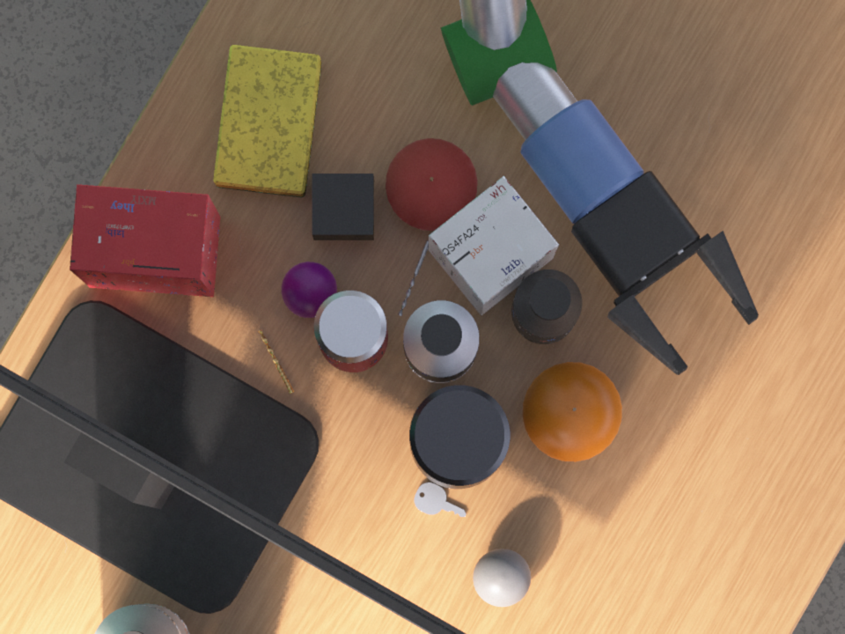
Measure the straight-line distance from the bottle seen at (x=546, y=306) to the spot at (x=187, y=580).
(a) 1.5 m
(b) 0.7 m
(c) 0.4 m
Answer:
(c) 0.4 m
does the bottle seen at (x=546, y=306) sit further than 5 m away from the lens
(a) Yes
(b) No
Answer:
(b) No
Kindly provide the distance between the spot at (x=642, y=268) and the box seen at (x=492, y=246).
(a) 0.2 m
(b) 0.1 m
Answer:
(b) 0.1 m
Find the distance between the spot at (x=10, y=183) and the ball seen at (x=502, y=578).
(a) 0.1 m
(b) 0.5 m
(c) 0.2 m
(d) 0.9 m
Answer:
(d) 0.9 m
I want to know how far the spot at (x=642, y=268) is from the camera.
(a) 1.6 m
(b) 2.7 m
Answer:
(b) 2.7 m
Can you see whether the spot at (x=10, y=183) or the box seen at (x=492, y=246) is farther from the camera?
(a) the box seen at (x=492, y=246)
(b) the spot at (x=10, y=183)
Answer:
(b) the spot at (x=10, y=183)
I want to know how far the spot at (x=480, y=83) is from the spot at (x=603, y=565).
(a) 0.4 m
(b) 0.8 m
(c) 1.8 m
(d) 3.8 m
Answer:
(a) 0.4 m
